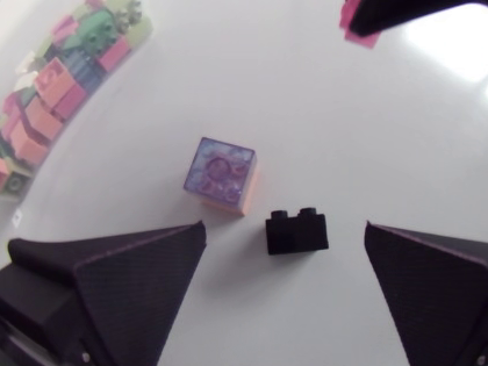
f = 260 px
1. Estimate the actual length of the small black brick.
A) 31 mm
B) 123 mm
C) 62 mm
A
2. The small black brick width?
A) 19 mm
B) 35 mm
A
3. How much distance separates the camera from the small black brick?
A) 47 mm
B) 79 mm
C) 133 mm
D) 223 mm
C
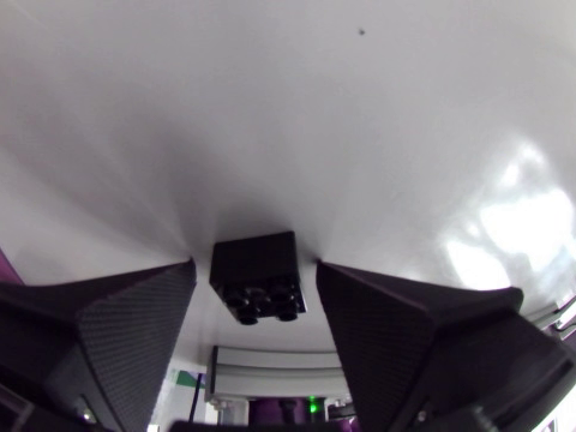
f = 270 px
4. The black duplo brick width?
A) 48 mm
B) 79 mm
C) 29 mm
C
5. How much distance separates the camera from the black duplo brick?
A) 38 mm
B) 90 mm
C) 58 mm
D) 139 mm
B
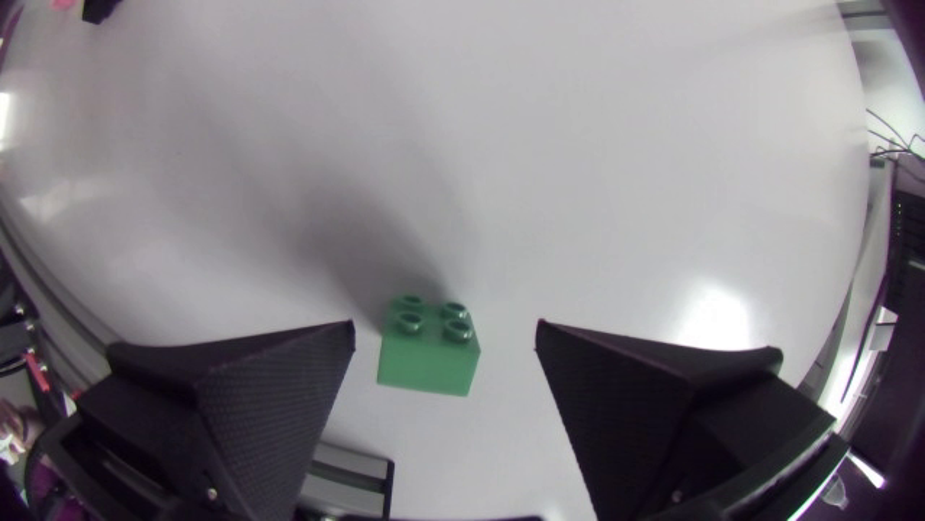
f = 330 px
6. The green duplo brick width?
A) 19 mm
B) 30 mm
B
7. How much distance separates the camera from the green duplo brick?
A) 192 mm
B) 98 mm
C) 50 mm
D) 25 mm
B
